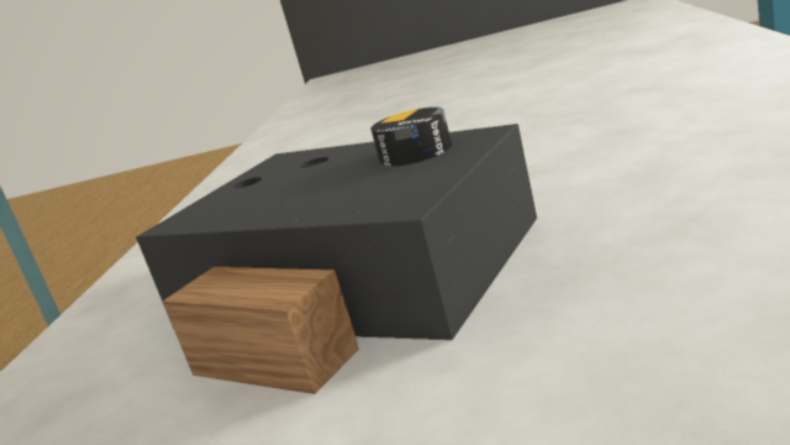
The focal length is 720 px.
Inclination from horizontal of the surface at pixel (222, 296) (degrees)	0 degrees
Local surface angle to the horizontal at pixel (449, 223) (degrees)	90 degrees
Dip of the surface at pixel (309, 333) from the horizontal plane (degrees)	90 degrees
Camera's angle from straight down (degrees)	70 degrees
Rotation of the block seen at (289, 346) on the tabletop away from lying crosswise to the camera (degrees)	32 degrees
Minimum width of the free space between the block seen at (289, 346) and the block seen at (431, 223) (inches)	0.2 inches
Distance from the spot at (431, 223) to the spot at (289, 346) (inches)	3.4 inches
